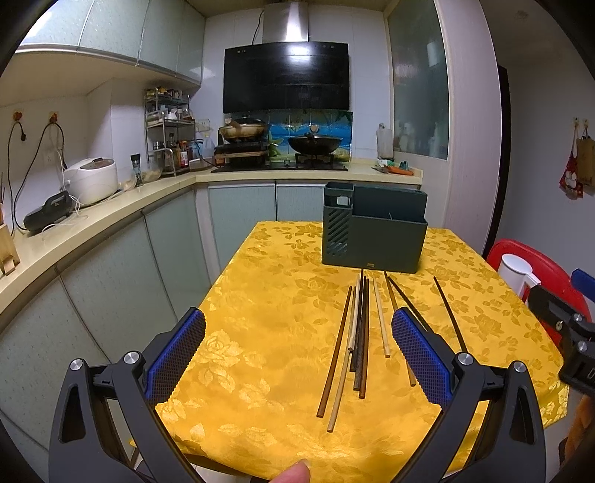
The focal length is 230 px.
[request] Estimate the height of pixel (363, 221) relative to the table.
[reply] Its height is 4.1 in.
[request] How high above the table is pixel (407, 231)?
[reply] Its height is 3.7 in.
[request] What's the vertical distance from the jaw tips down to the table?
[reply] The tips are 6.2 in up.
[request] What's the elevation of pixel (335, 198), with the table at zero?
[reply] Its height is 5.6 in.
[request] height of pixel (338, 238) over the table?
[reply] Its height is 2.5 in.
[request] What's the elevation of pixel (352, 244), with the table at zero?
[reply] Its height is 2.0 in.
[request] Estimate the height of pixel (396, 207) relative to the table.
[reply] It's 5.0 in up.
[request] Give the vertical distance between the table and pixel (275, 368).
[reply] It's 0.0 in up.
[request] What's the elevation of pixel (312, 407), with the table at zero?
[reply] It's 0.0 in up.
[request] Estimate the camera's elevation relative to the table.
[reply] It's 9.7 in up.
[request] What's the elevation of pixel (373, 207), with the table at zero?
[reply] It's 4.8 in up.
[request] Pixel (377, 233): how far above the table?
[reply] It's 3.3 in up.
